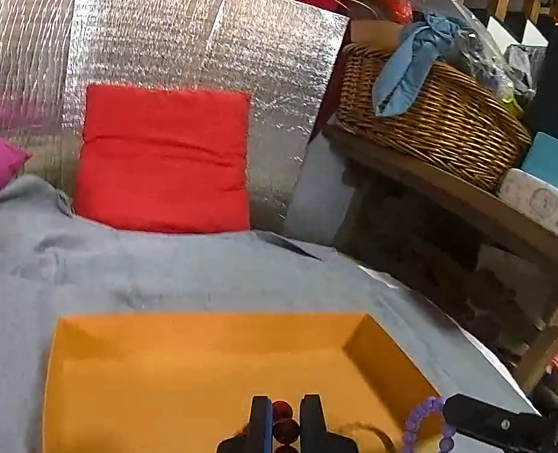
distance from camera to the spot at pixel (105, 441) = 254 millimeters
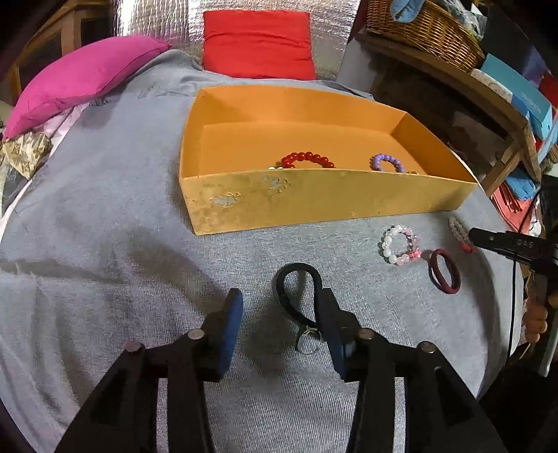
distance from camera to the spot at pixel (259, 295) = 148 millimeters
